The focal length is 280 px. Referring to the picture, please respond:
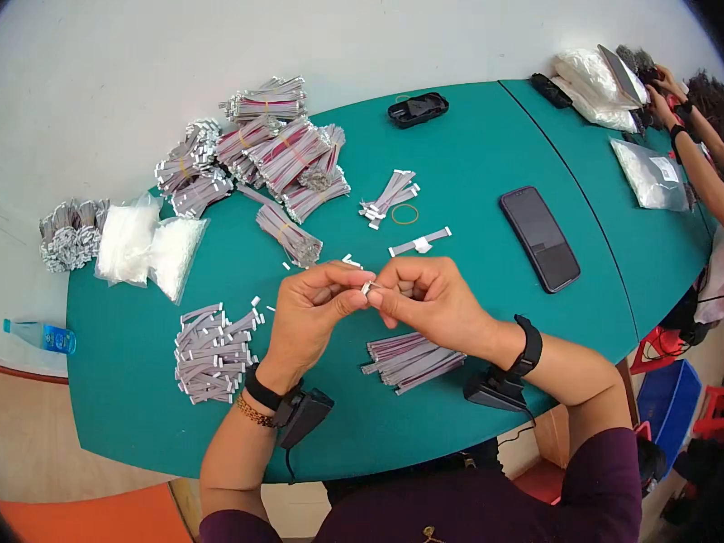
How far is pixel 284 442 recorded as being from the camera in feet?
0.800

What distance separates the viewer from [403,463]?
0.964 ft

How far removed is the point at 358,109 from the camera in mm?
461

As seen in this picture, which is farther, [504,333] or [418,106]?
[418,106]

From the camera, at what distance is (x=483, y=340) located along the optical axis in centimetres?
22.1

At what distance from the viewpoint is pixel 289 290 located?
0.806 ft

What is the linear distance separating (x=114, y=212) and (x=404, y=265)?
0.524 metres

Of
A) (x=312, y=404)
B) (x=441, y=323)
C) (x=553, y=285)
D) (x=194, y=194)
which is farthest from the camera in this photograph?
(x=194, y=194)

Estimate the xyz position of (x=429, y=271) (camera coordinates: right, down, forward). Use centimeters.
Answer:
(5.6, 0.0, 22.5)

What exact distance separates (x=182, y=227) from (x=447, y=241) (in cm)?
41.5

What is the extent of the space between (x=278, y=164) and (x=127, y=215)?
11.49 inches

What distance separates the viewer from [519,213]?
0.355m

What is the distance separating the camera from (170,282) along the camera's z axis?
38.1cm

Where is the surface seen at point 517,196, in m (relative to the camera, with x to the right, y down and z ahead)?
(0.238, -0.111, 0.364)

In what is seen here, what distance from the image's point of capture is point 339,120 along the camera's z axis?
0.459 metres

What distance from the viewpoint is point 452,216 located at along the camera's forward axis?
373 millimetres

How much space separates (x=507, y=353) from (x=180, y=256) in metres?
0.469

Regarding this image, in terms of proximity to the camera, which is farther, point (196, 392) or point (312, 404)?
point (196, 392)

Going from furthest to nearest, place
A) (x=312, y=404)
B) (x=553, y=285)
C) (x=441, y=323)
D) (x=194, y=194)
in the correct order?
(x=194, y=194)
(x=553, y=285)
(x=312, y=404)
(x=441, y=323)

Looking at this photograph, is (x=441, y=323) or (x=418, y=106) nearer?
(x=441, y=323)

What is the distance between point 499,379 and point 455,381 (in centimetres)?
8.3

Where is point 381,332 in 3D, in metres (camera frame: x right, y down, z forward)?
(0.025, 0.077, 0.344)

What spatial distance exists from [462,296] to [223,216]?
0.389 metres
